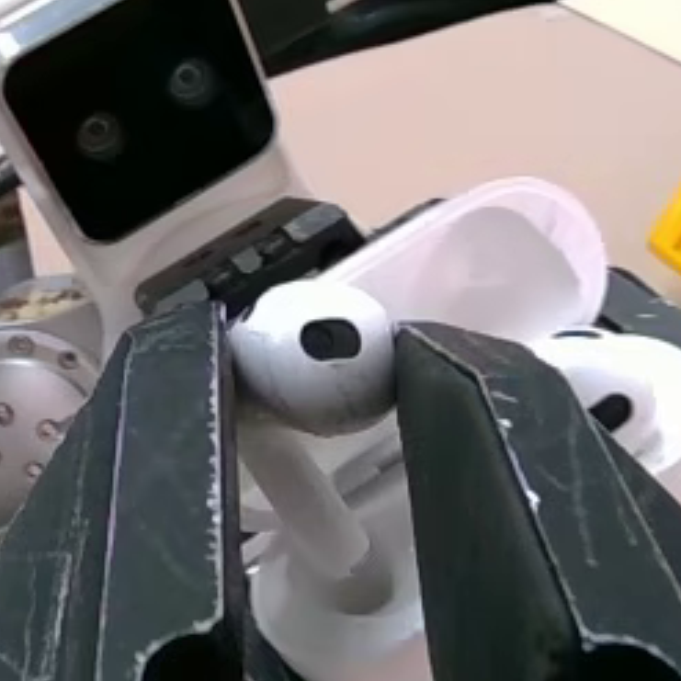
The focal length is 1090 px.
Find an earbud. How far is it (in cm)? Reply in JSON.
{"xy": [312, 348], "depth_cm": 9.8}
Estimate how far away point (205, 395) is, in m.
0.079
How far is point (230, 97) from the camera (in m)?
0.182
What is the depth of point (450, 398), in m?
0.084
